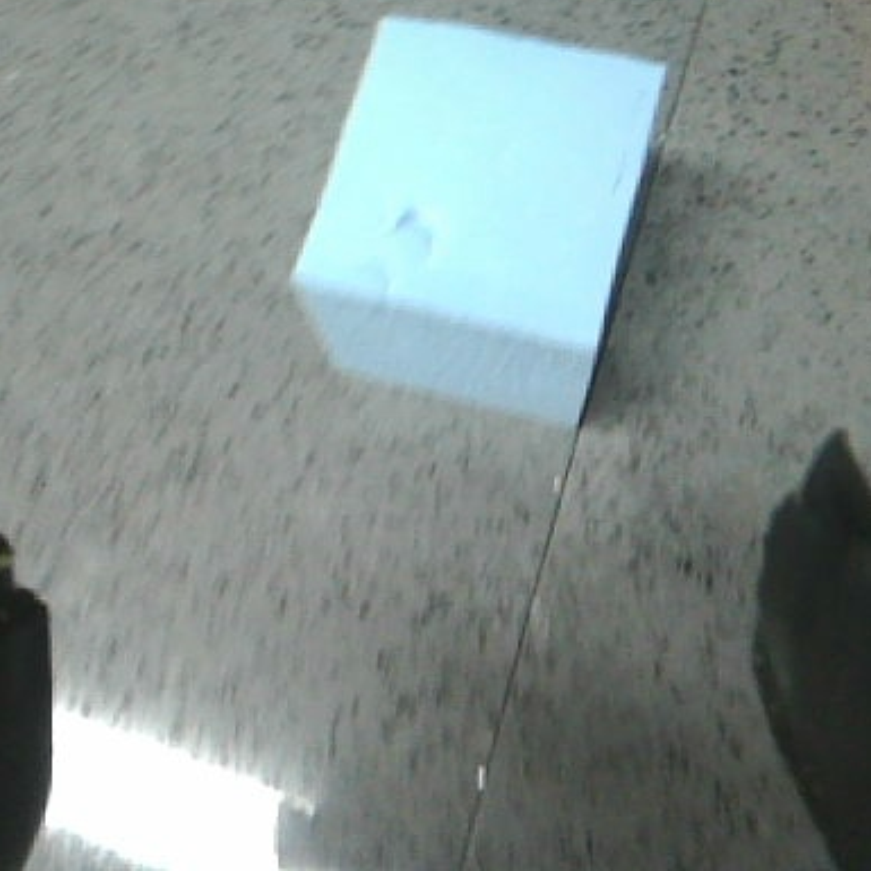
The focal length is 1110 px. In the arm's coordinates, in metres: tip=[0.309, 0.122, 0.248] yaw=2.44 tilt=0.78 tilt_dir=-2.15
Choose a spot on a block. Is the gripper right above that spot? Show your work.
Block: at (455, 270)
Spot straight below the gripper: (475, 702)
Gap right in the picture: about 0.004 m
Gap up in the picture: about 0.073 m
Picture right, in the arm's axes = (cos(yaw), sin(yaw)) = (cos(2.44), sin(2.44)) = (-0.764, 0.645)
Picture up, in the arm's axes = (-sin(yaw), cos(yaw)) = (-0.645, -0.764)
Move = gap right * picture right + gap up * picture up = 0.004 * (-0.764, 0.645) + 0.073 * (-0.645, -0.764) = (-0.050, -0.053) m
Goal = tip + move = (0.309, 0.122) + (-0.050, -0.053) = (0.259, 0.069) m
Length of the move = sqrt((-0.050)^2 + (-0.053)^2) = 0.073 m
Lined up (within 0.02 m)? 0.073 >= 0.02, so no
